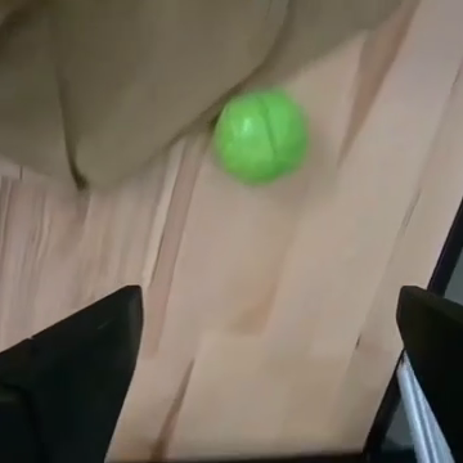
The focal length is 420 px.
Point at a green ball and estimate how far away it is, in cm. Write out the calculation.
Location: (260, 134)
Opposite edges: (214, 136), (306, 136)
Apparent size = 306 - 214 = 92 px
Real size ≈ 5.1 cm
Depth = focal length × real size / apparent size = 420 × 5.1 / 92 = 23.3 cm
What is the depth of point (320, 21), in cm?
24.7
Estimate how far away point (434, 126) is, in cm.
30.8
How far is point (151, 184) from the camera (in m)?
0.239
